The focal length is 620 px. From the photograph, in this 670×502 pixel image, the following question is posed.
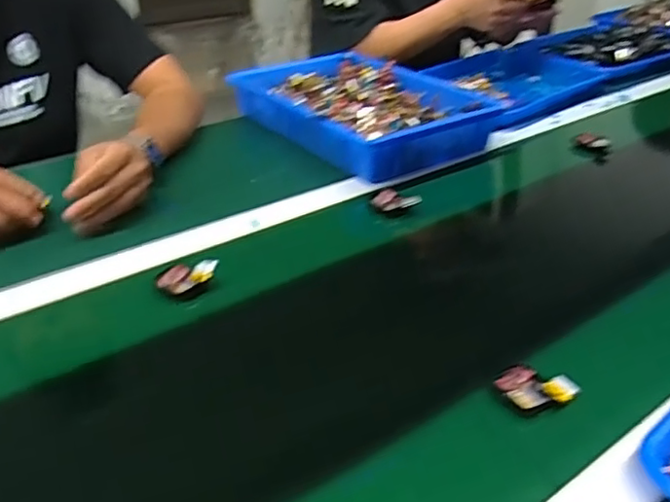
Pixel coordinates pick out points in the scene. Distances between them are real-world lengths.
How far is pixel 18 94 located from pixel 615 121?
67.32 inches

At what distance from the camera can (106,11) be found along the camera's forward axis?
0.924 m

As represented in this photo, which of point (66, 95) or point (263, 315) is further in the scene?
point (66, 95)

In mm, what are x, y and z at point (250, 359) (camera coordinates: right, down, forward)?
(-91, 117, 668)

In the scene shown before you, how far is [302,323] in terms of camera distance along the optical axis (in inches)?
26.43

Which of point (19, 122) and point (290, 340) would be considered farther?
point (19, 122)

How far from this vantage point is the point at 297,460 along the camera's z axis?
0.645m

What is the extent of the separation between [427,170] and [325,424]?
13.32 inches

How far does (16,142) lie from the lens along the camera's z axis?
893 mm

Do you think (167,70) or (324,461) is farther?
(167,70)

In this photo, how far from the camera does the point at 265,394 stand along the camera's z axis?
0.663 meters

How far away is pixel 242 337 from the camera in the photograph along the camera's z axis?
669 millimetres

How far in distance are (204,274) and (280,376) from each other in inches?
6.17

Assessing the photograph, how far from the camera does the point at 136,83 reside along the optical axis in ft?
3.029

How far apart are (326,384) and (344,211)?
0.197 m

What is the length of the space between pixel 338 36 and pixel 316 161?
39.1 cm

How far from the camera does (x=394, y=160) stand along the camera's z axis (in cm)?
73.4

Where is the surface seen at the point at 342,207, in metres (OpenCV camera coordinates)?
(0.008, -0.050, 0.717)

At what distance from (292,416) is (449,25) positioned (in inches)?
30.18

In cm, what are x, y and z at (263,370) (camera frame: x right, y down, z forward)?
(-7.7, 12.9, 66.6)

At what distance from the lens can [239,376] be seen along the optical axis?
66.6cm

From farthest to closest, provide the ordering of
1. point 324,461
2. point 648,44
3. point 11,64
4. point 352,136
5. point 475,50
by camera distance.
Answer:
point 475,50 > point 648,44 > point 11,64 > point 352,136 > point 324,461

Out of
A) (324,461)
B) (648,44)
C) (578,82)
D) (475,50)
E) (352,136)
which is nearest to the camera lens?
(324,461)
